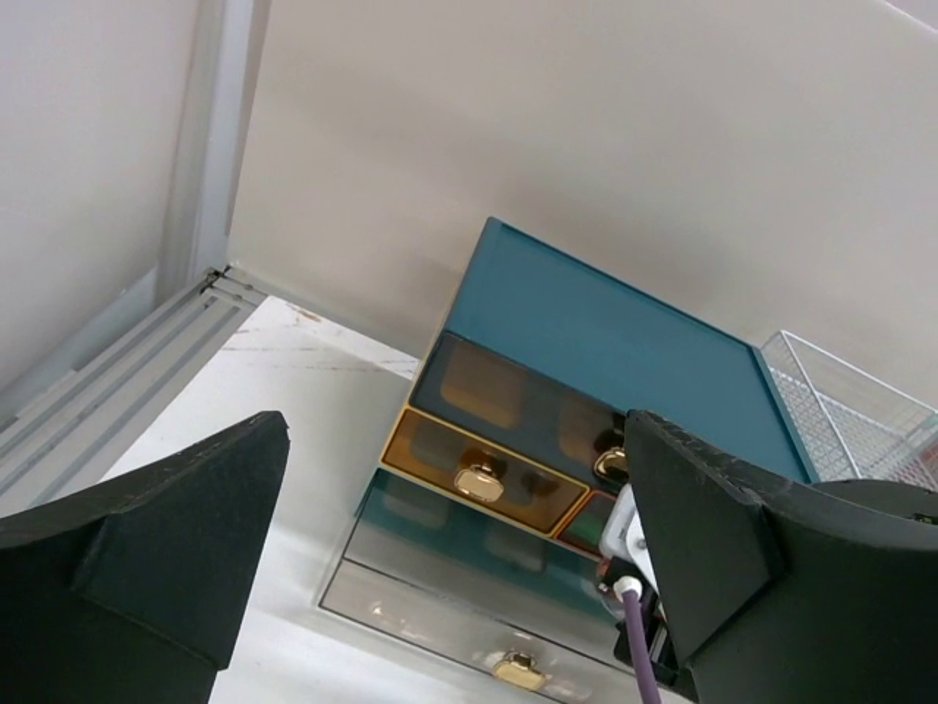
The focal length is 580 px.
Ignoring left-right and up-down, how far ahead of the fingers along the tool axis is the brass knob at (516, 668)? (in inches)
Around 0.4 in to go.
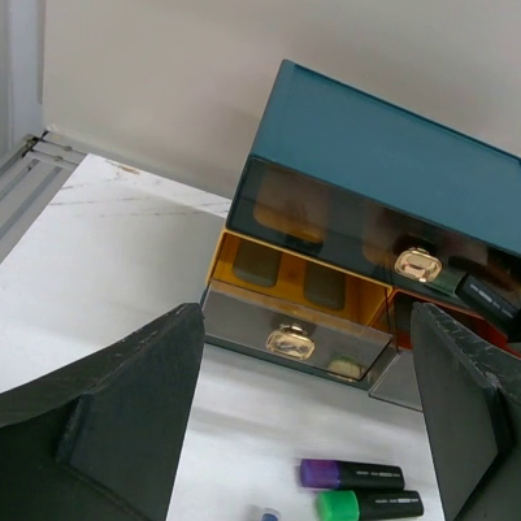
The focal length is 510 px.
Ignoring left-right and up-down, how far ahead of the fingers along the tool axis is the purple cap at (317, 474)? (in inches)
Around 2.1 in to go.
